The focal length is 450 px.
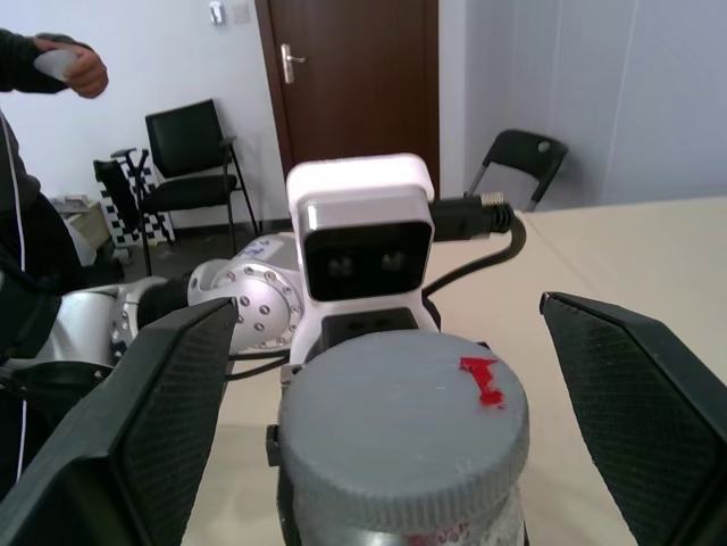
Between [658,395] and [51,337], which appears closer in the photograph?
[658,395]

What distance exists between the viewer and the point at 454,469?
0.222ft

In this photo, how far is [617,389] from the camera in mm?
75

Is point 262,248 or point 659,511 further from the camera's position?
point 262,248

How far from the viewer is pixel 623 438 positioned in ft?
0.240

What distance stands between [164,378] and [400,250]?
0.308ft

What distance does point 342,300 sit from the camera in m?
0.164

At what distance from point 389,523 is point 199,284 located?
209 mm

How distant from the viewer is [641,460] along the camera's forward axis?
2.71 inches

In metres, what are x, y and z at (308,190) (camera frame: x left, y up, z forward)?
(0.014, 0.025, 0.140)

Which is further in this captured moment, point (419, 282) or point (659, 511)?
point (419, 282)

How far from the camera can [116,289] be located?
0.291 metres

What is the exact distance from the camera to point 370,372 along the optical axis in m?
0.089

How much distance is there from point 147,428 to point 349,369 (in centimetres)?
4.1

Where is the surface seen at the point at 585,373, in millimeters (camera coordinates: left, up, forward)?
(-44, -20, 85)

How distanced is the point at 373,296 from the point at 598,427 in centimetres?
9.3

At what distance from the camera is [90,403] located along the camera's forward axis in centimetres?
6.2
